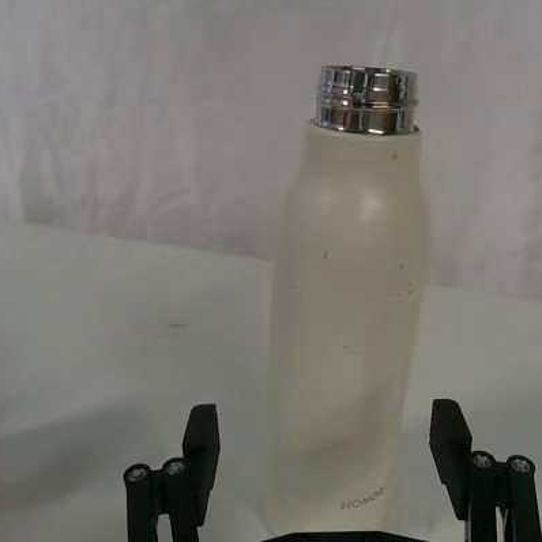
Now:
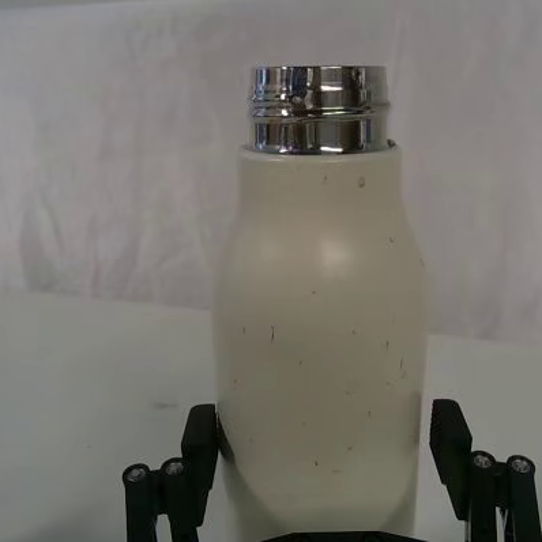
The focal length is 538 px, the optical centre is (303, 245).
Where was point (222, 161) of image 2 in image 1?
[222, 115]
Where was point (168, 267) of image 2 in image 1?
[163, 210]
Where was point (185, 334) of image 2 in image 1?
[186, 269]
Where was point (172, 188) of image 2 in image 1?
[172, 137]
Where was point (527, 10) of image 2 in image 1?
[504, 4]
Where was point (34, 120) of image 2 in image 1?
[41, 62]
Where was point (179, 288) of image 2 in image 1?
[172, 229]
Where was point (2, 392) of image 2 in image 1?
[29, 309]
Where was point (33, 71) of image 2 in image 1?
[42, 15]
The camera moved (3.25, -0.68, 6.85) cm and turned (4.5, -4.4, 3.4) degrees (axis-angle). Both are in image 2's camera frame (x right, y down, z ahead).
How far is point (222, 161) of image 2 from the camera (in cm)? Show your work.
Match in image 1: (222, 115)
Lens distortion: small
Without the rotation = (222, 115) rotated by (-4.5, 4.4, -3.4) degrees = (259, 164)
Disparity in x = 259 - 222 = 37 px
Pixels from centre = 259 - 303 = -44 px
Depth = (focal length · move right - pixels from centre · move ahead) / disparity = (538 · 3.25 - (-44) · 6.85) / 37 = (1748.5 - (-301.4)) / 37 = 2049.9 / 37 = 55.4 cm
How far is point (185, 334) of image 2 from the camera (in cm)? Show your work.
Match in image 1: (186, 269)
Lens distortion: small
Without the rotation = (186, 269) rotated by (-4.5, 4.4, -3.4) degrees = (231, 317)
Disparity in x = 231 - 185 = 46 px
Pixels from centre = 231 - 303 = -72 px
Depth = (focal length · move right - pixels from centre · move ahead) / disparity = (538 · 3.25 - (-72) · 6.85) / 46 = (1748.5 - (-493.2)) / 46 = 2241.7 / 46 = 48.7 cm
